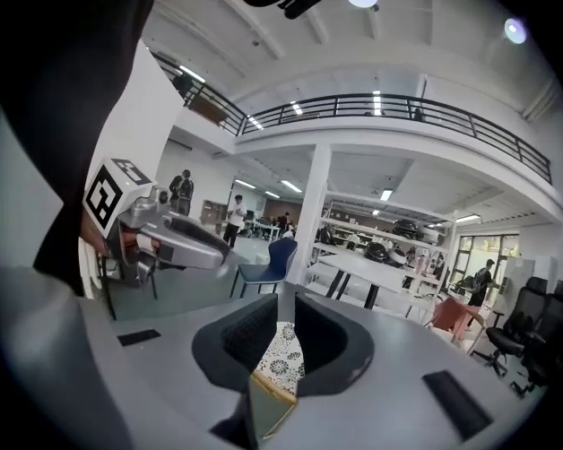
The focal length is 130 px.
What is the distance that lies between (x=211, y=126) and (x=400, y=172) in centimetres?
429.7

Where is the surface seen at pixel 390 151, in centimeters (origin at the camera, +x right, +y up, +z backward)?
(152.7, 104.9, -145.4)

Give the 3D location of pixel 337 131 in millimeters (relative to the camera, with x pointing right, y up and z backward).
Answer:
(866, 1465, -1775)

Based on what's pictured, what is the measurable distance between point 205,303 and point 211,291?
214 millimetres

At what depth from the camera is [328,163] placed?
6.612 feet

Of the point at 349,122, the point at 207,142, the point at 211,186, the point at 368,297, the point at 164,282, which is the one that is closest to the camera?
the point at 368,297

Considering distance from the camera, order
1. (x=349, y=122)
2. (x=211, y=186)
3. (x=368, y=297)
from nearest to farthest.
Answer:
(x=368, y=297) < (x=349, y=122) < (x=211, y=186)

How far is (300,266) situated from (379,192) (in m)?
3.28

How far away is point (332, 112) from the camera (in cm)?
213.9

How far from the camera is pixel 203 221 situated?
4.00 metres

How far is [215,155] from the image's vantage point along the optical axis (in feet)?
11.85

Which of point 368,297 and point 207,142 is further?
point 207,142

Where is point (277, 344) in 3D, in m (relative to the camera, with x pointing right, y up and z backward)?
(-0.020, -0.533, -0.485)

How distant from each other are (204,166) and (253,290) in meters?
3.83

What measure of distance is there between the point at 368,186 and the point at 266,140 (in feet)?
9.67

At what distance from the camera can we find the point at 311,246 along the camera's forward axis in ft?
6.60

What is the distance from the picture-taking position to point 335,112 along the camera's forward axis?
1.94 metres

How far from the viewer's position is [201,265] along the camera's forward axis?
13.7 centimetres

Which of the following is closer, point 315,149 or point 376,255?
point 376,255

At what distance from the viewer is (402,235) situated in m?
1.40

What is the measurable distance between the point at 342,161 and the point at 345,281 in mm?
2536

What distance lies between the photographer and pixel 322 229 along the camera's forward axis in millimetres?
2374

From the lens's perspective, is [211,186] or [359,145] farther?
[211,186]
